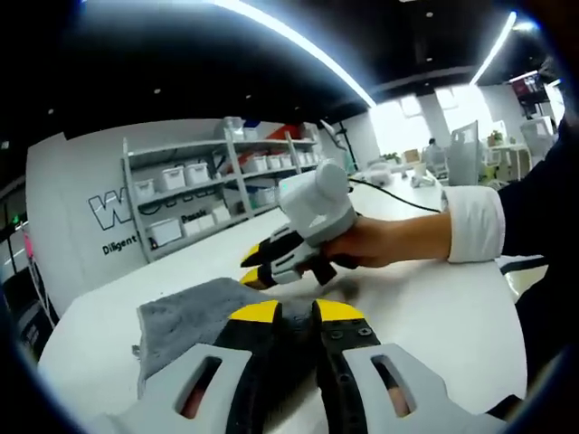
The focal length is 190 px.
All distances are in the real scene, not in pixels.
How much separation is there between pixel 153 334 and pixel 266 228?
2.471 ft

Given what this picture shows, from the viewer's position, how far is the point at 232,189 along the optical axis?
3.567 m

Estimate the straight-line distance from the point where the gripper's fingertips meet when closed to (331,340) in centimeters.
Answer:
5.8

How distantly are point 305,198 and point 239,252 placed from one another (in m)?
0.447

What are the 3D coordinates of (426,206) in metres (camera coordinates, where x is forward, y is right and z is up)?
(0.456, 0.384, 0.029)

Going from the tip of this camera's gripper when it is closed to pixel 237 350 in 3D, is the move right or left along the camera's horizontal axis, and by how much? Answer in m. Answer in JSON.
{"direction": "left", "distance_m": 0.020}

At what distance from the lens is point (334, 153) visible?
606.7 centimetres

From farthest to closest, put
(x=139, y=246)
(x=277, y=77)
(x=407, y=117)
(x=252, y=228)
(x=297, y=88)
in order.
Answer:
(x=407, y=117)
(x=297, y=88)
(x=277, y=77)
(x=139, y=246)
(x=252, y=228)

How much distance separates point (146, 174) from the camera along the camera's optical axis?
2.186 m

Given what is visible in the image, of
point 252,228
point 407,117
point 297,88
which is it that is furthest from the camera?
point 407,117

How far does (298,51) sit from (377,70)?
231.3 centimetres

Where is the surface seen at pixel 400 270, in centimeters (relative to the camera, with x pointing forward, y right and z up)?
(23.3, 15.1, -7.6)

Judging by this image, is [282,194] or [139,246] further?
[139,246]

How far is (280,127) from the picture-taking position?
5.070 m

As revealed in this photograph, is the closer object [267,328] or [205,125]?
[267,328]

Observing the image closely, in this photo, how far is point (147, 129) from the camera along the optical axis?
223.8cm

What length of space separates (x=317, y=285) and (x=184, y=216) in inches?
116.82

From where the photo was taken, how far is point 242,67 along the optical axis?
8.063 ft

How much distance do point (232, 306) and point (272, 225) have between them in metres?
0.721

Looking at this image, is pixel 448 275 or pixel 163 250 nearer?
pixel 448 275

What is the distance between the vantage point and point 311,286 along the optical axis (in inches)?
10.90

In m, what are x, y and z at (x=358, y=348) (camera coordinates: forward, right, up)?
(0.061, 0.027, -0.054)

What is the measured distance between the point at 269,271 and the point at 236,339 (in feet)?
0.597

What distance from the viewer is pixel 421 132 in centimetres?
444.3

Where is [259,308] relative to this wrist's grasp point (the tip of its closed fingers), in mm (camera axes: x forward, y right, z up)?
(-24, -17, -2)

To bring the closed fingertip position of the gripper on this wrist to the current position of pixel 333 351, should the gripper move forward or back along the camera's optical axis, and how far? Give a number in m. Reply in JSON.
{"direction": "back", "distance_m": 0.060}

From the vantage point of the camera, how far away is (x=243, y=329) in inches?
3.02
